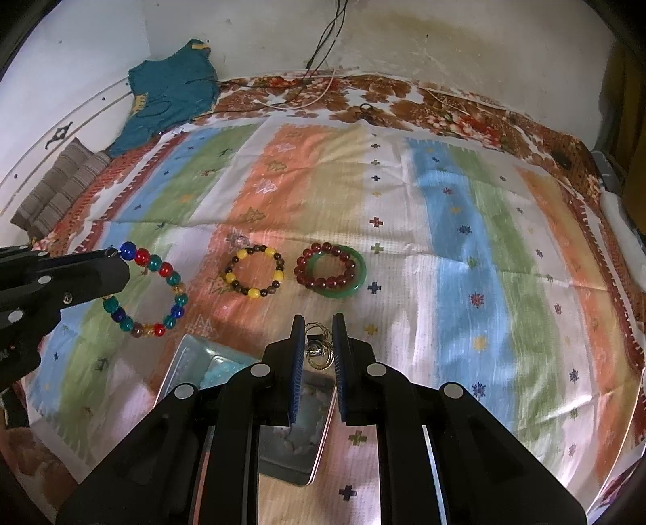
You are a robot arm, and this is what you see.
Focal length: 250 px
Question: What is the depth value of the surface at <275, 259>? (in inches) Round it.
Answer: Approximately 13 in

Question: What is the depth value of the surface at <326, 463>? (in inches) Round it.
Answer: Approximately 7 in

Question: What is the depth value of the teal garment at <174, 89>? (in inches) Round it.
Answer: Approximately 25 in

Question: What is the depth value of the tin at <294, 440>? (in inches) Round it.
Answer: Approximately 7 in

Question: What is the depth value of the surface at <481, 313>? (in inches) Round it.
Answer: Approximately 10 in

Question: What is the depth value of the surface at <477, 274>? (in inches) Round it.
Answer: Approximately 12 in

